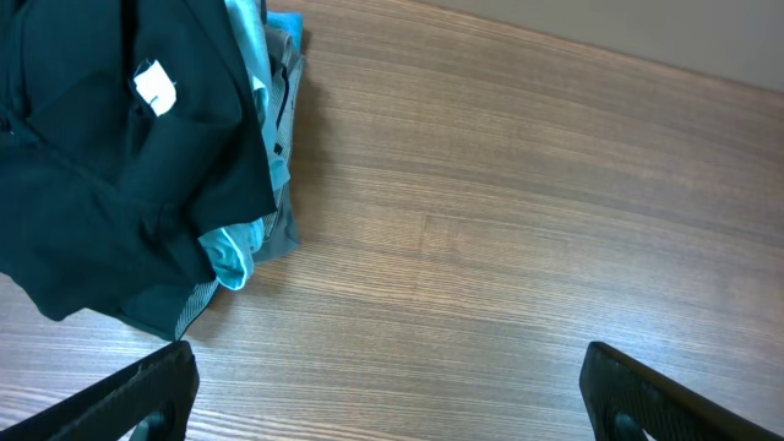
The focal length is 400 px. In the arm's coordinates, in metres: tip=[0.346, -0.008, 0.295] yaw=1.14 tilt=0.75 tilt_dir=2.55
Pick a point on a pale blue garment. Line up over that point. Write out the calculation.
Pale blue garment: at (239, 250)
Going straight down, the gripper lands at: (342, 342)
Error right in the image ≈ -0.087 m
Error up in the image ≈ 0.069 m
Image right, in the arm's axes = (cos(yaw), sin(yaw)) = (cos(1.14), sin(1.14)) = (0.418, 0.909)
Image up, in the arm's axes = (-sin(yaw), cos(yaw)) = (-0.909, 0.418)
Move = error right * image right + error up * image up = -0.087 * (0.418, 0.909) + 0.069 * (-0.909, 0.418) = (-0.099, -0.050) m
Goal = tip + move = (0.346, -0.008) + (-0.099, -0.050) = (0.247, -0.058) m
Distance to move = sqrt((-0.099)^2 + (-0.050)^2) = 0.111 m
Lined up before moving (within 0.02 m)? 0.111 >= 0.02, so no
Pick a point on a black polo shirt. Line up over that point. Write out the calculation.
Black polo shirt: at (110, 184)
Going straight down, the gripper lands at: (342, 342)
Error right in the image ≈ -0.165 m
Error up in the image ≈ 0.103 m
Image right, in the arm's axes = (cos(yaw), sin(yaw)) = (cos(1.14), sin(1.14)) = (0.418, 0.909)
Image up, in the arm's axes = (-sin(yaw), cos(yaw)) = (-0.909, 0.418)
Move = error right * image right + error up * image up = -0.165 * (0.418, 0.909) + 0.103 * (-0.909, 0.418) = (-0.163, -0.107) m
Goal = tip + move = (0.346, -0.008) + (-0.163, -0.107) = (0.183, -0.115) m
Distance to move = sqrt((-0.163)^2 + (-0.107)^2) = 0.195 m
Lined up before moving (within 0.02 m)? 0.195 >= 0.02, so no
